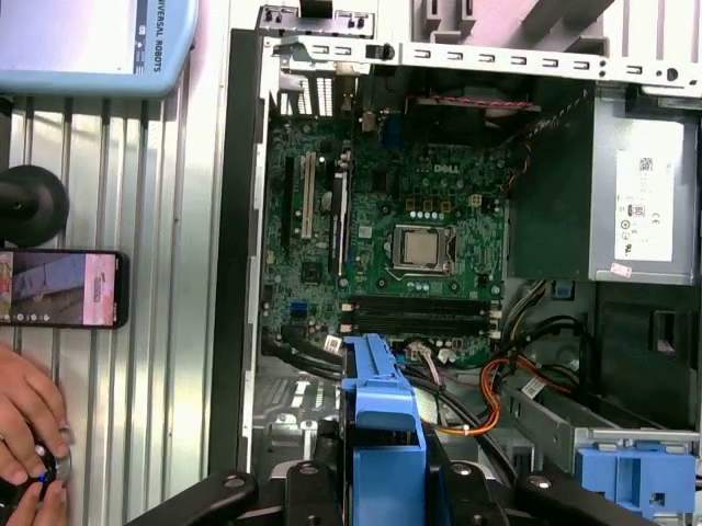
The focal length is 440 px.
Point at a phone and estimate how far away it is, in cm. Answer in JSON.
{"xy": [71, 289], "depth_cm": 43.5}
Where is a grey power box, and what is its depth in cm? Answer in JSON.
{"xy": [606, 207], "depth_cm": 30.8}
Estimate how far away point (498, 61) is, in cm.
29.1
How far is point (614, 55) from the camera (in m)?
0.476
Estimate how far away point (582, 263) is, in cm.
31.5
